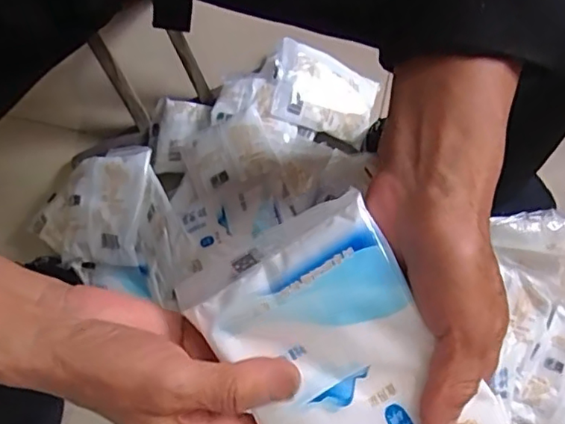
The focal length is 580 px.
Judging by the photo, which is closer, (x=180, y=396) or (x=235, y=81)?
(x=180, y=396)

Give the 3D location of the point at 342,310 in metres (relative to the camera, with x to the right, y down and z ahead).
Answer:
(0.030, 0.049, 0.285)

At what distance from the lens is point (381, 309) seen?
11.13 inches

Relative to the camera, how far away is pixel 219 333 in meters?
0.304

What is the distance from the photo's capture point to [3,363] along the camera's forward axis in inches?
11.13

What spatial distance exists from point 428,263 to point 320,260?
0.054 meters

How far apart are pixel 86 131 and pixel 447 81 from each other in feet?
2.215

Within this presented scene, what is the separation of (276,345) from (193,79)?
1.844 ft

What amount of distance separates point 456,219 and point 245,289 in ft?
0.373

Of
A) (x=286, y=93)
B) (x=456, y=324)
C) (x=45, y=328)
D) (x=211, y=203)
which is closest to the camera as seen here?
(x=456, y=324)

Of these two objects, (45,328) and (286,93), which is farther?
(286,93)

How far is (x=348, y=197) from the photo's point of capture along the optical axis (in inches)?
11.46

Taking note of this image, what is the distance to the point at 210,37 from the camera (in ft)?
2.527

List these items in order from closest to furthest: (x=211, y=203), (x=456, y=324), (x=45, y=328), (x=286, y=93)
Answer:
(x=456, y=324) < (x=45, y=328) < (x=211, y=203) < (x=286, y=93)

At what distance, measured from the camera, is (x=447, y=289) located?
26.4cm

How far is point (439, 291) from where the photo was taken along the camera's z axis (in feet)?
0.883

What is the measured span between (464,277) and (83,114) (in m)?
0.703

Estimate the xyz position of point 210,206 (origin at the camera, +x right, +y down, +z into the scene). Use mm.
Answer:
(-84, -7, 670)

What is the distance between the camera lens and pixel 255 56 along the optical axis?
822 millimetres

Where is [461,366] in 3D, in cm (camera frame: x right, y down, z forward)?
(8.3, 7.1, 26.5)

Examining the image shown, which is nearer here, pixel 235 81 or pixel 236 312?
pixel 236 312

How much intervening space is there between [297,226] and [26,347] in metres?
0.144

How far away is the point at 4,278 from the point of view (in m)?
0.305
